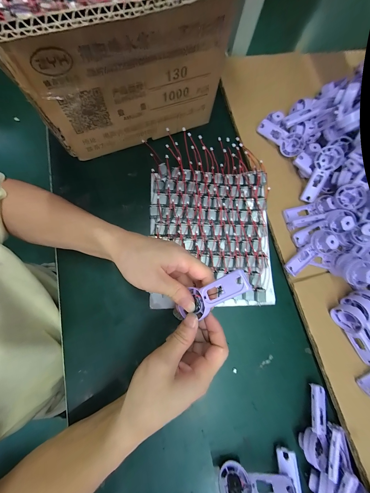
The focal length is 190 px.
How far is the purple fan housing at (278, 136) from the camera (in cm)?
36.5
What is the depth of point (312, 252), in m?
0.296
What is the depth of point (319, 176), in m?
0.329
